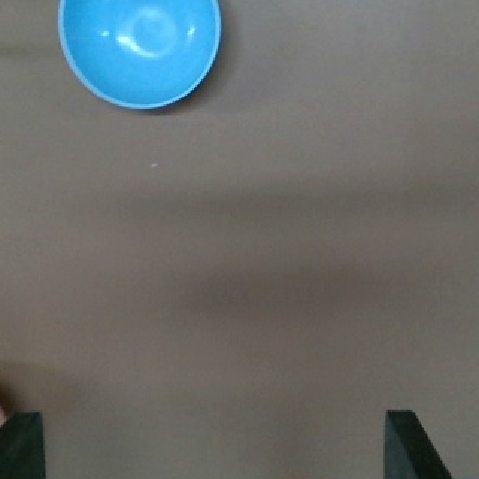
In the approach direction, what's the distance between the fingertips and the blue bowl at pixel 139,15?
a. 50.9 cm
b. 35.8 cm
b

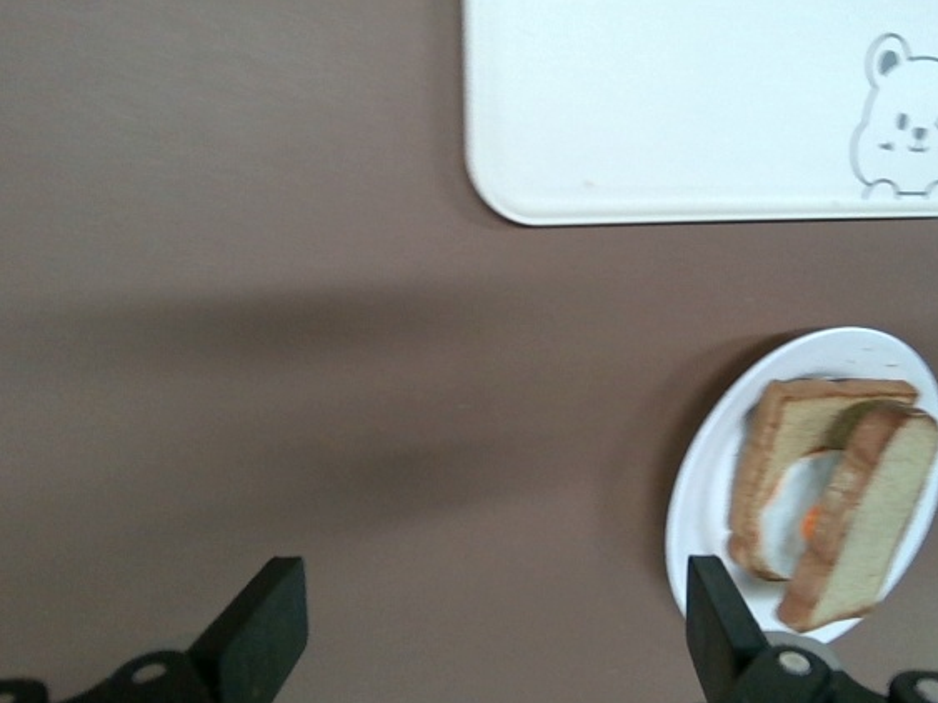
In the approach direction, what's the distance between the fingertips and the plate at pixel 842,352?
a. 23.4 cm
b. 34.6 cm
a

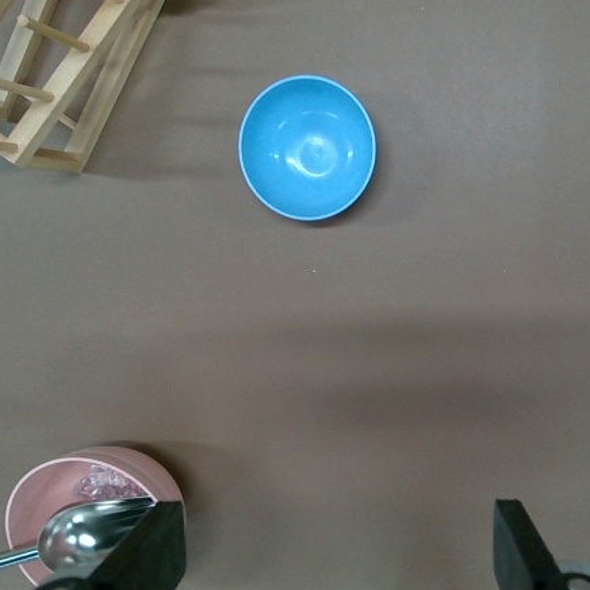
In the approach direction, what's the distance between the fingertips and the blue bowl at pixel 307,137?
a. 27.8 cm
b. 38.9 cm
b

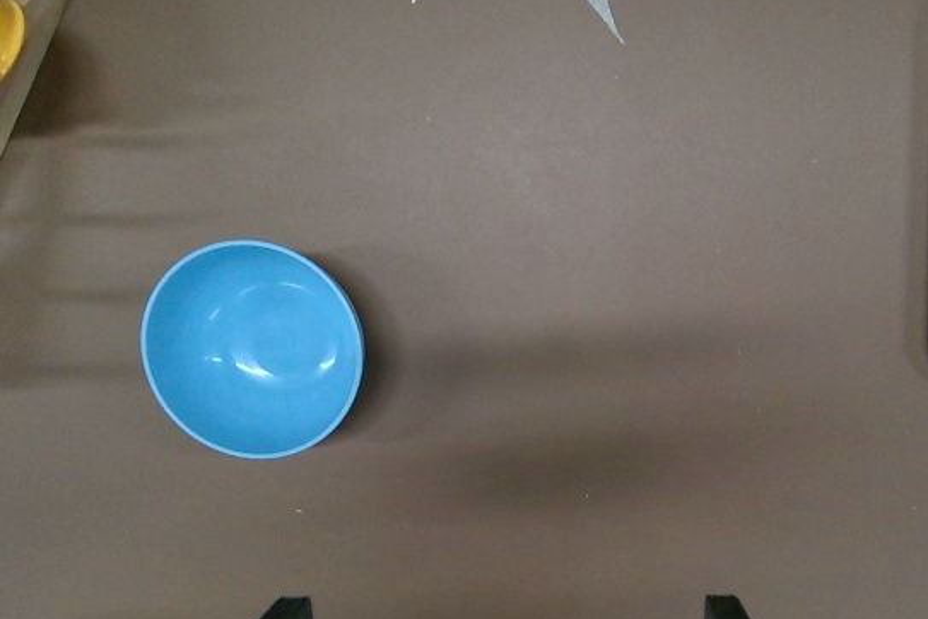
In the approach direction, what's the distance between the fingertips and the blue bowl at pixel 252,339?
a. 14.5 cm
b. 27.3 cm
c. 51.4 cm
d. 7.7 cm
b

